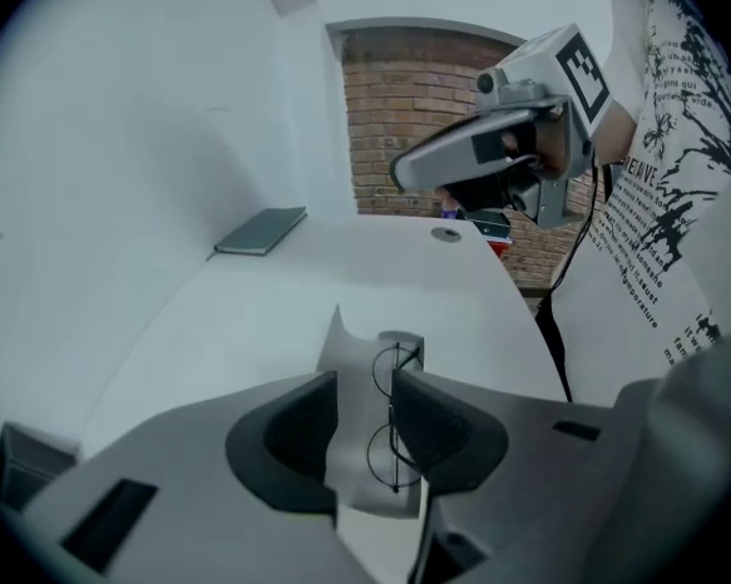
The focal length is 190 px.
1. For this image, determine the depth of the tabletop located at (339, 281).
301 mm
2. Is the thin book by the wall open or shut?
Shut
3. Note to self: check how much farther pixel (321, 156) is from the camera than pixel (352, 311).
409 mm
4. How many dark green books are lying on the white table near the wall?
There is one dark green book lying there.
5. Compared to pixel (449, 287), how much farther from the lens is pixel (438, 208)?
687 mm
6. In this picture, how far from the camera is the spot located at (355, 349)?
212 mm
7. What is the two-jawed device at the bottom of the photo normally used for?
It is used for gripping and picking up objects.
